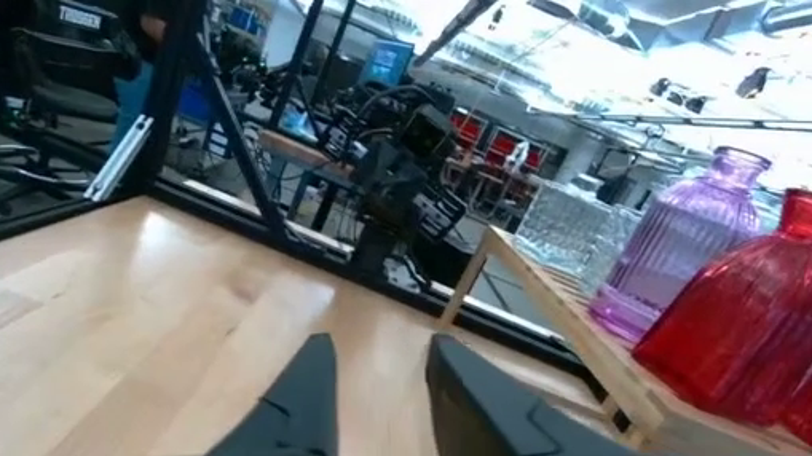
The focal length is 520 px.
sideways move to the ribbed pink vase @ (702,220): 22.1 centimeters right
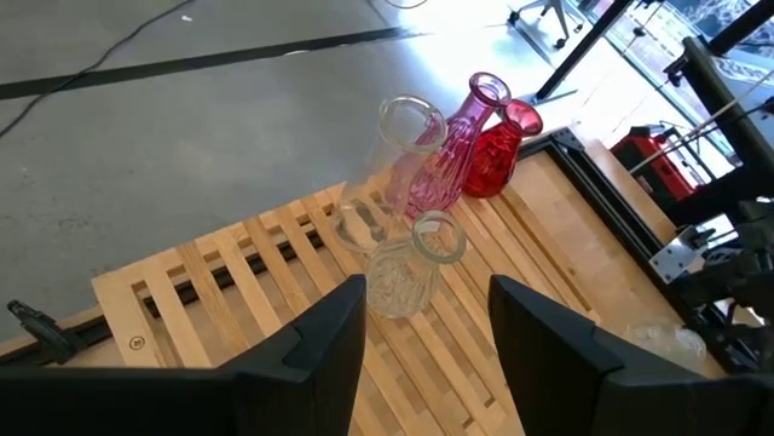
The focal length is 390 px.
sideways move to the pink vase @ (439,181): 3.4 centimeters right
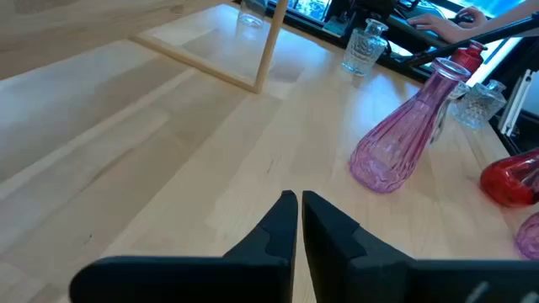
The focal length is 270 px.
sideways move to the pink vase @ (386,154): 11.4 centimeters right
